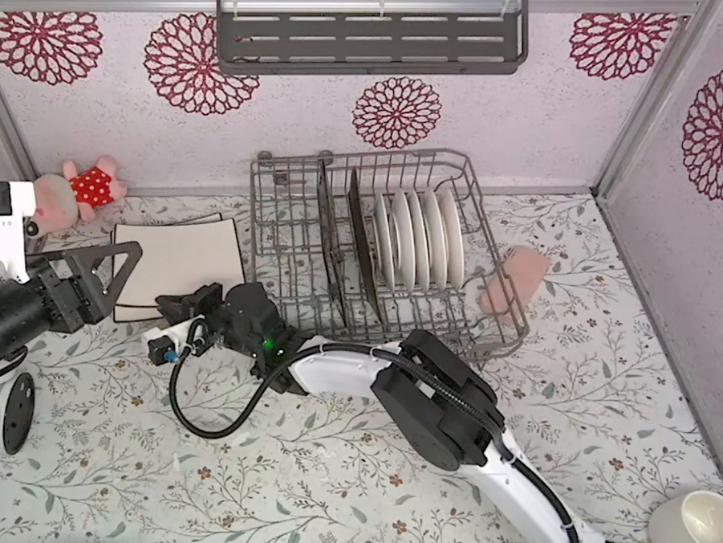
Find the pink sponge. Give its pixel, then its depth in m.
(524, 266), 1.096 m
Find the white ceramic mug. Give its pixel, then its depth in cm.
(704, 533), 80.3 cm
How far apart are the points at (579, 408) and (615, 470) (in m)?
0.099
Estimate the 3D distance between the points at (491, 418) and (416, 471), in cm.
27.6
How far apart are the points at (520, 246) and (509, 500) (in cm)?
62.2
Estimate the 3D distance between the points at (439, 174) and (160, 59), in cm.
61.0
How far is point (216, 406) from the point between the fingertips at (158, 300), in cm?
19.1
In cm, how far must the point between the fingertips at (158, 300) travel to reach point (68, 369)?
19.9
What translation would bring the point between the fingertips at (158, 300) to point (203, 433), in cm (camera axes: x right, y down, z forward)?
9.0, 17.3, -12.2
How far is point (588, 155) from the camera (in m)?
1.218
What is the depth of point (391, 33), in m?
0.951
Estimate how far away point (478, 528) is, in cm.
82.3
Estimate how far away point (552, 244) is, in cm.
115.5
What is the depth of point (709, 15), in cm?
95.3
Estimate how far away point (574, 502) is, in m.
0.847
